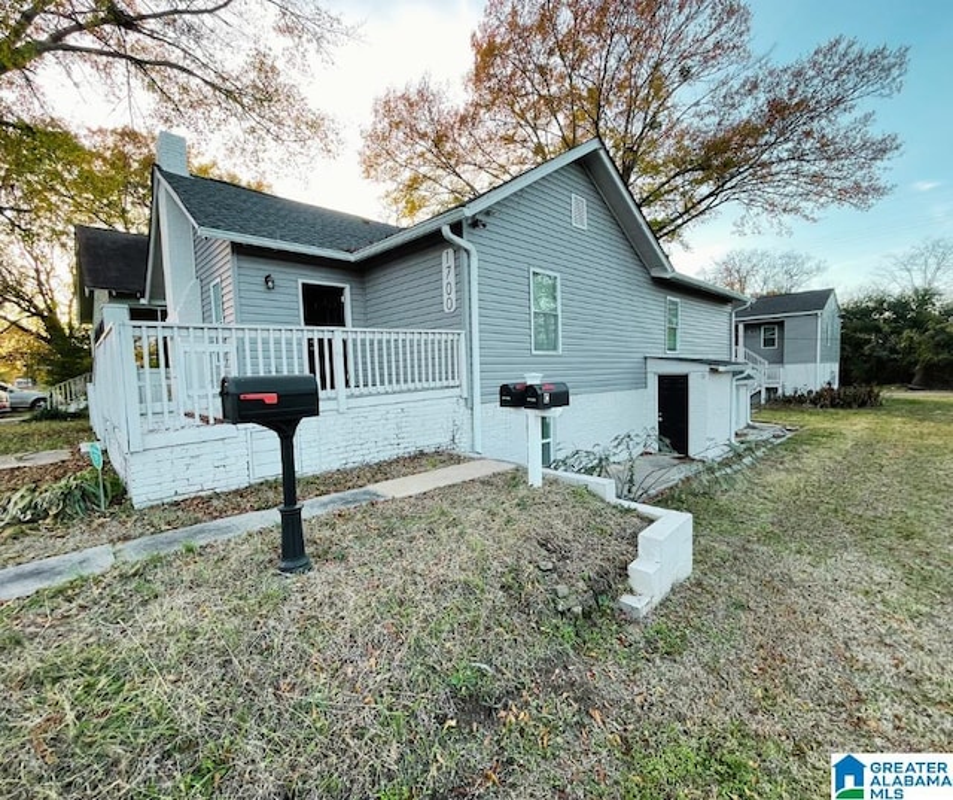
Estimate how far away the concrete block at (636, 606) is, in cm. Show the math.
Edges: (617, 601), (654, 607)
Physical size ≈ 25.5 cm
Size in pixels = √((654 − 617)² + (607 − 601)²) = 37 px
Focal length ≈ 440 px
Distance from the camera = focal length × physical size / size in pixels = 440 × 25.5 / 37 = 303.2 cm
